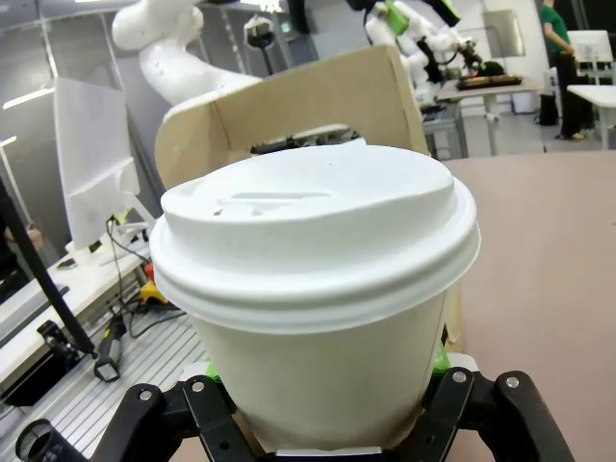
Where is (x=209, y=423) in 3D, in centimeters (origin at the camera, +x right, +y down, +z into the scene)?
(-2.8, 5.2, 8.7)

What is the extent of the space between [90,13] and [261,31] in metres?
1.800

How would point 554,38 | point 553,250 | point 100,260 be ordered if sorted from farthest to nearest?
point 554,38
point 100,260
point 553,250

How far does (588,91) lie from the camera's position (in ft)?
3.608

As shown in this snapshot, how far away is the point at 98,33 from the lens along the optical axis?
2328mm

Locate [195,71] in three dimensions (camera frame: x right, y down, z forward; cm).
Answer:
(-22.0, -32.9, 61.4)

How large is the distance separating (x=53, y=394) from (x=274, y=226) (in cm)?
79.5

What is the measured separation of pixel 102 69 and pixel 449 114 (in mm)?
2821

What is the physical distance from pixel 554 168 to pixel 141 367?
837 mm

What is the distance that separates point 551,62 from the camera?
4.152 meters

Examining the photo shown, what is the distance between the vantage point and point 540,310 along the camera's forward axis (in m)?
0.256

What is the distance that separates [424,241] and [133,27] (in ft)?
2.583

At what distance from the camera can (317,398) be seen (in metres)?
0.081

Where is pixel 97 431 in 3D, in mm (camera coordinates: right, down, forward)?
(-347, 318, 442)

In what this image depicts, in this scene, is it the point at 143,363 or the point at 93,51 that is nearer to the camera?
the point at 143,363

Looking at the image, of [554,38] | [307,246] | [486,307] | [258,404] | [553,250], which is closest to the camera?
[307,246]

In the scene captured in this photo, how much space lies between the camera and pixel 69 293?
746mm

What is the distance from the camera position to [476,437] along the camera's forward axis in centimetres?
18.1

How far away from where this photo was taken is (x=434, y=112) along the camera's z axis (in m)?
2.042

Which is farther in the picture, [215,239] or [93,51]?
[93,51]

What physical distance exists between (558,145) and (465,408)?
4268mm

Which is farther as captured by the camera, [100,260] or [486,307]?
[100,260]

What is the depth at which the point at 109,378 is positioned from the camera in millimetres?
552
